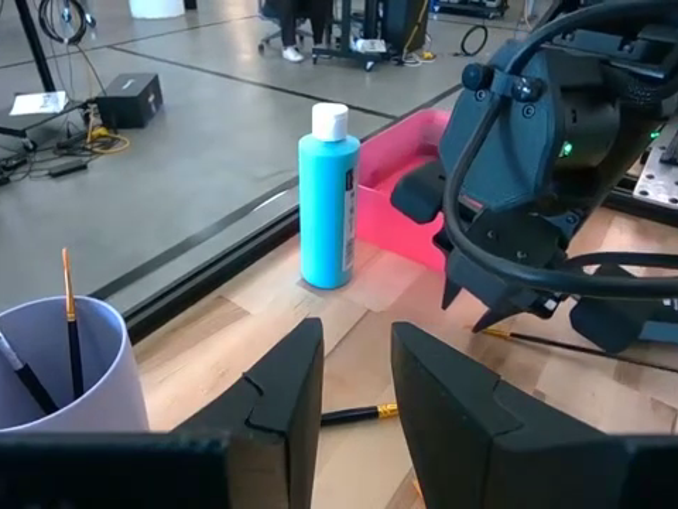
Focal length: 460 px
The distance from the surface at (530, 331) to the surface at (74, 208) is 2.26 metres.
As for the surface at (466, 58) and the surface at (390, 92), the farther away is the surface at (466, 58).
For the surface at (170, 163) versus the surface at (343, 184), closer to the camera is the surface at (343, 184).
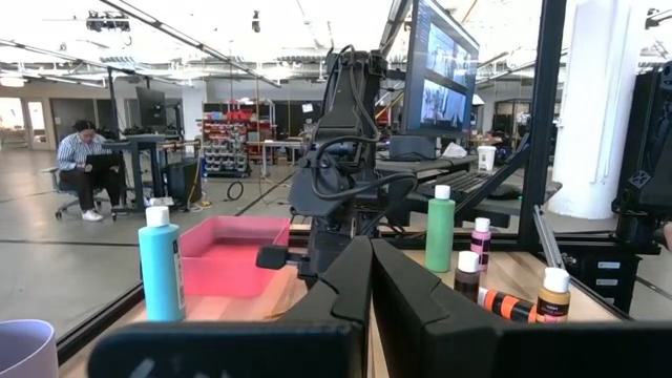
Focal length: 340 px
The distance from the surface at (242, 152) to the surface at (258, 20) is 1.47 metres.
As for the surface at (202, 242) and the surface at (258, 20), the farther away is the surface at (258, 20).
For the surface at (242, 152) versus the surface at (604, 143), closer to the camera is the surface at (604, 143).
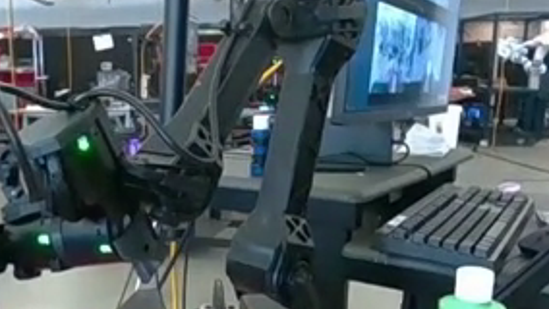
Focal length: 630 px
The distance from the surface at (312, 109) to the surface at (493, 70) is 5.07 metres.
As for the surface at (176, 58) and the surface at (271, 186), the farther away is the surface at (176, 58).
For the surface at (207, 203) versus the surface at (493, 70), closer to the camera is the surface at (207, 203).
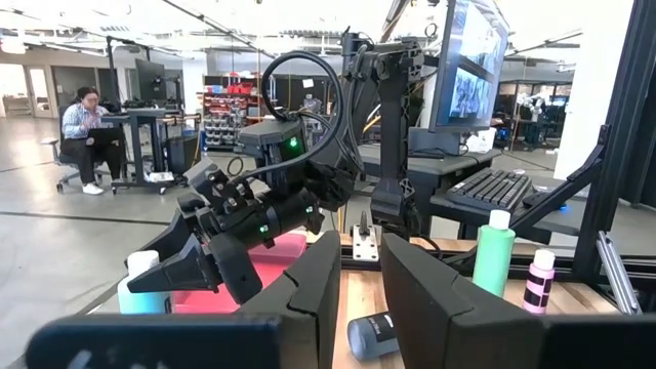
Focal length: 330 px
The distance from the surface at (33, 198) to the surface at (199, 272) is 4.23 metres.
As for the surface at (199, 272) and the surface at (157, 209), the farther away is the surface at (157, 209).
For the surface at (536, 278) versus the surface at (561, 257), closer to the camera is the surface at (536, 278).
